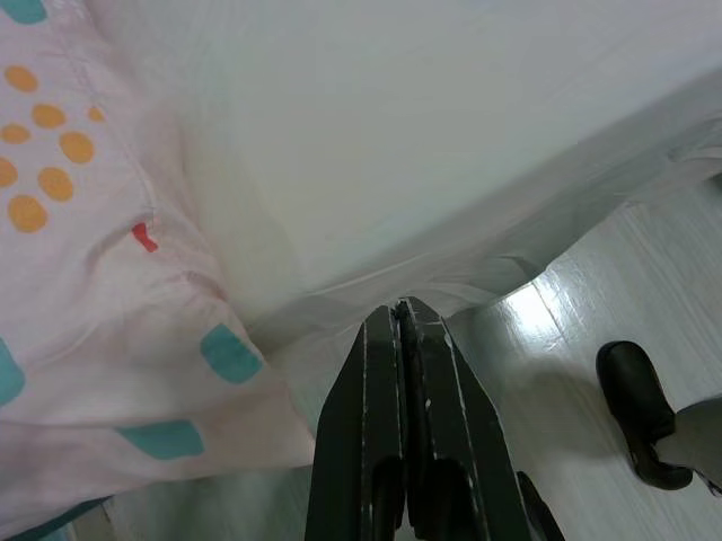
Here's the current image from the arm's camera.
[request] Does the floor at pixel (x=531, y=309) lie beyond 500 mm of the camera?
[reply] yes
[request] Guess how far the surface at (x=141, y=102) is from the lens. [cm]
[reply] I'd say 27.9 cm.
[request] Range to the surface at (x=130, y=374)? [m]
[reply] Around 0.216 m.
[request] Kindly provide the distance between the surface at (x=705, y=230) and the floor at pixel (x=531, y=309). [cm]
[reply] Close to 27.7 cm.
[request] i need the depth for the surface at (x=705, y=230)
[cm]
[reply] 66.2 cm.
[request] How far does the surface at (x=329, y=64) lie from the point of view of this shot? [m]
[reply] Maybe 0.285 m.
